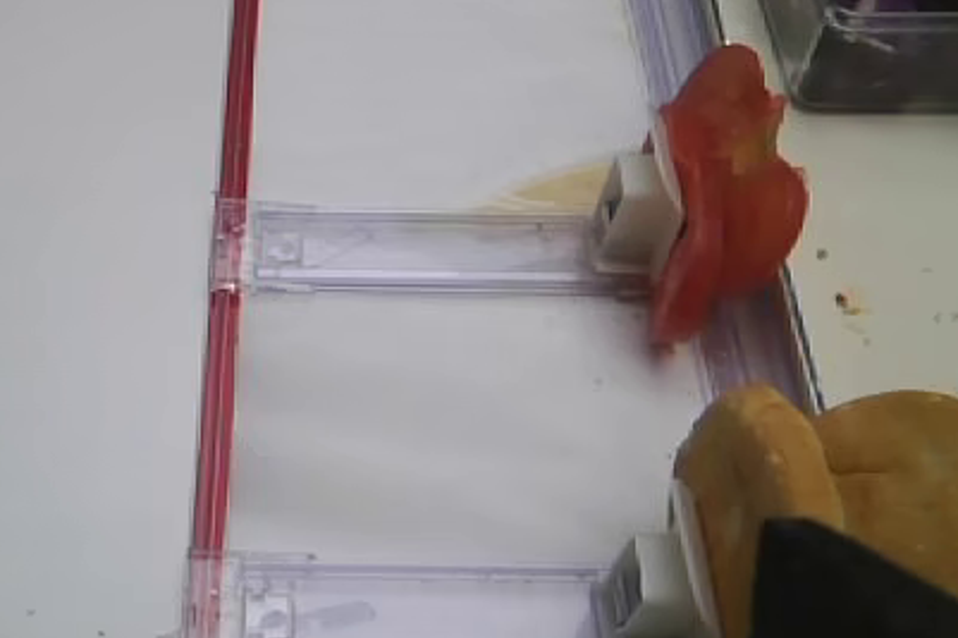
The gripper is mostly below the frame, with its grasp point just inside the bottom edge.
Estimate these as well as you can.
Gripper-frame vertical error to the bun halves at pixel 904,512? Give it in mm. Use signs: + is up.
-76

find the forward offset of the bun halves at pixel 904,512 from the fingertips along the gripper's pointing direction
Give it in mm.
150

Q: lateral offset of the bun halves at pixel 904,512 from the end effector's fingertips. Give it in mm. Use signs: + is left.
-147

